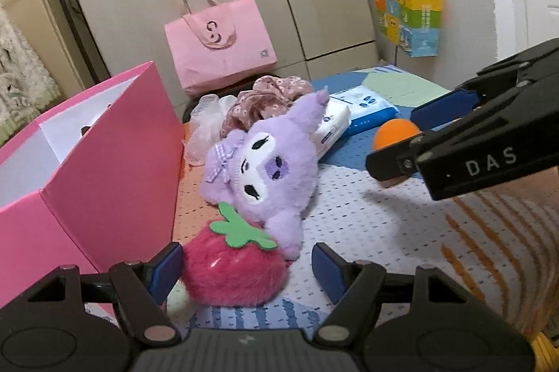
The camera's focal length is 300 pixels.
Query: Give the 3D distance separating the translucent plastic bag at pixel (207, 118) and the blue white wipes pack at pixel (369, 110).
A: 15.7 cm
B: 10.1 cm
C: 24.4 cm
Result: A: 15.7 cm
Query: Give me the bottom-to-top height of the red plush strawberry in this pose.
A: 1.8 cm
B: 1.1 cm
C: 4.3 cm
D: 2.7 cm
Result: C: 4.3 cm
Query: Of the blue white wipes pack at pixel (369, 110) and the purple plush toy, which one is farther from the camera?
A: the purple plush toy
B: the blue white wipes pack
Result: B: the blue white wipes pack
